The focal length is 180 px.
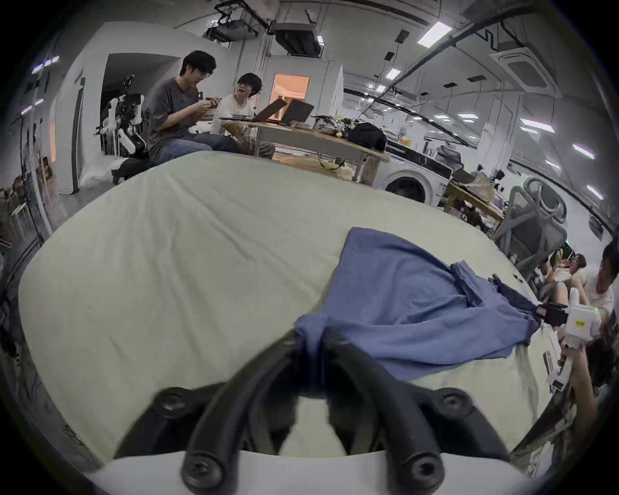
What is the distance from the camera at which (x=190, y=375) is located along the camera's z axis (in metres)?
0.14

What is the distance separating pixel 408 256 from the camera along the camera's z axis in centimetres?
38.8

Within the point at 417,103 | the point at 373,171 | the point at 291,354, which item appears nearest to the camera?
the point at 291,354

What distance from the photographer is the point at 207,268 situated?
0.25 metres

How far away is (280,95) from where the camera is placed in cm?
464.4

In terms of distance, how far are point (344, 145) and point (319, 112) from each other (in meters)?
5.23

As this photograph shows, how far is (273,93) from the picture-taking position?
4483mm

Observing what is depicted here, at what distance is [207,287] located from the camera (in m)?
0.23

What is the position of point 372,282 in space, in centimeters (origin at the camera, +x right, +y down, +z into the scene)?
(10.7, 5.9, 29.9)

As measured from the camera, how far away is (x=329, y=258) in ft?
1.11

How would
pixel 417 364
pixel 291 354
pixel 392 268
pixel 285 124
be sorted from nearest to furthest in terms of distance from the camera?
1. pixel 291 354
2. pixel 417 364
3. pixel 392 268
4. pixel 285 124

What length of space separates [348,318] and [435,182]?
4.569 feet

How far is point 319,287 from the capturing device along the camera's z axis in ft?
0.91

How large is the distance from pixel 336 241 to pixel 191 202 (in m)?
0.36

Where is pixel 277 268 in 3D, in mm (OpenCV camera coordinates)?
(-52, 33, 288)

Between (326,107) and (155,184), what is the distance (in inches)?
235.26

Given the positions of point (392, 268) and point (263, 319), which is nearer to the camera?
point (263, 319)

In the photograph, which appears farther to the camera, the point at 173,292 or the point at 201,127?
the point at 201,127

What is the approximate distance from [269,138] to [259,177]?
2.289 feet

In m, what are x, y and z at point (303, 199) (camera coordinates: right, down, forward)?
(-0.018, -0.143, 0.529)

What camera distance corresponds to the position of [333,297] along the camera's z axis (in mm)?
256

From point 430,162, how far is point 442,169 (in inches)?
4.67
